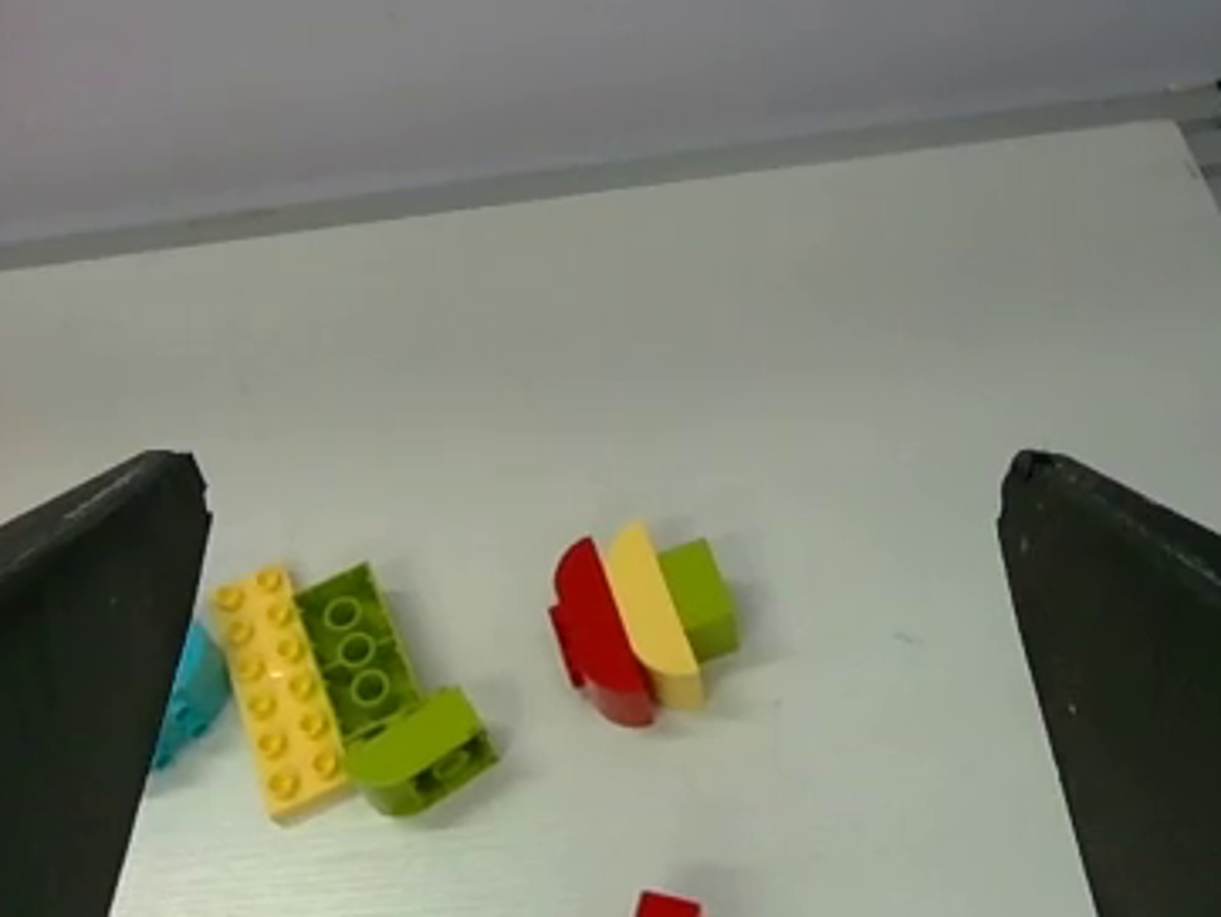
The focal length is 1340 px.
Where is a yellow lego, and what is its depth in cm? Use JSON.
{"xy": [285, 708], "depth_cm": 47.8}
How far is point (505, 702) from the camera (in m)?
0.48
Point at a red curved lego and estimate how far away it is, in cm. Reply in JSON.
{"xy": [610, 675], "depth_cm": 45.1}
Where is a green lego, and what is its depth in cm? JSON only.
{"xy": [698, 590], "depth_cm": 46.6}
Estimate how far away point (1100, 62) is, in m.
0.63
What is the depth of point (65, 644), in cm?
11.4
